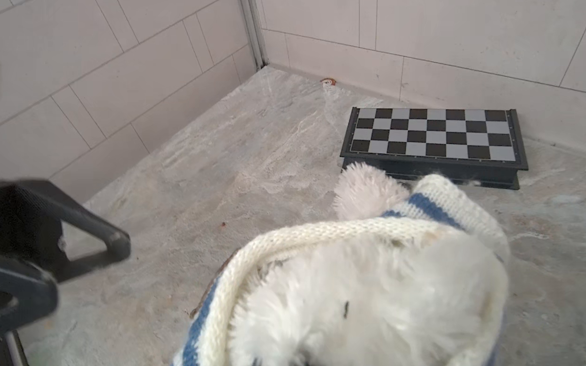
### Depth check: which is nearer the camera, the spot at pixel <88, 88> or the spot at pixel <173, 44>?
spot at pixel <88, 88>

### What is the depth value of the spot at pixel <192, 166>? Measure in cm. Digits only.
62.4

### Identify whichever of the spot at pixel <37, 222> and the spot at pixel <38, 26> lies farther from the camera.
spot at pixel <38, 26>

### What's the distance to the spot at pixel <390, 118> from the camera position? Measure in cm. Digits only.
55.5

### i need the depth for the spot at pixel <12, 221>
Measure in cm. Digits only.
18.3

